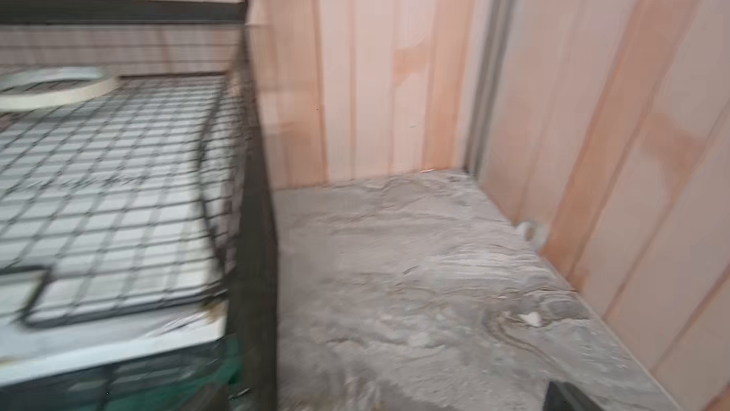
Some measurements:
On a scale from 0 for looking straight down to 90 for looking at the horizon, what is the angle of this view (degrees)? roughly 56°
